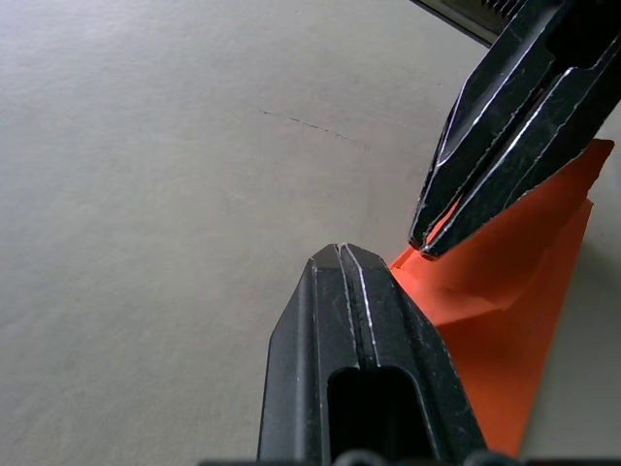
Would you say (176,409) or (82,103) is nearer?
(176,409)

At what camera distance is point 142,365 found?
8.5cm

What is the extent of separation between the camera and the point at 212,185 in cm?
11.9

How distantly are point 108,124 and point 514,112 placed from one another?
118 millimetres

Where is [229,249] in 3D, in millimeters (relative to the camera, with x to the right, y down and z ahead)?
(-22, 5, 107)

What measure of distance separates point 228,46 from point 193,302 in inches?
4.57

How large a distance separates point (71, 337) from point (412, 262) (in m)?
0.091

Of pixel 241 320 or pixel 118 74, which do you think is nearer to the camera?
pixel 241 320

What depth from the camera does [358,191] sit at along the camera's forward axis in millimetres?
132

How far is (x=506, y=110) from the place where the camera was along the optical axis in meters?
0.088

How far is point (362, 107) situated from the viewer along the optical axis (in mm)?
161

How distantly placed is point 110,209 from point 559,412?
135 mm

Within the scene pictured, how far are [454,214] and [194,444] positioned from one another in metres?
0.077

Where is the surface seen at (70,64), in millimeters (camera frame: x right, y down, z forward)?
(-84, -59, 133)

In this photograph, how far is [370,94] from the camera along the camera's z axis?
16.7 centimetres

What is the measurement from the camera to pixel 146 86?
0.447ft

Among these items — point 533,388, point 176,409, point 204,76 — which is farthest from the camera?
point 204,76

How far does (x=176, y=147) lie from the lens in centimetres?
12.4

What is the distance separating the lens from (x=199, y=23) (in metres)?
0.164

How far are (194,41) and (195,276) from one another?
10.8cm

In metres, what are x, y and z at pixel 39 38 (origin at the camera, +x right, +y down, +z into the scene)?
(-0.098, -0.070, 0.137)

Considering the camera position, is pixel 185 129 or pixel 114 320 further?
pixel 185 129

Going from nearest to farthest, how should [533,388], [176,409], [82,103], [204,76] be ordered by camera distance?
1. [176,409]
2. [533,388]
3. [82,103]
4. [204,76]
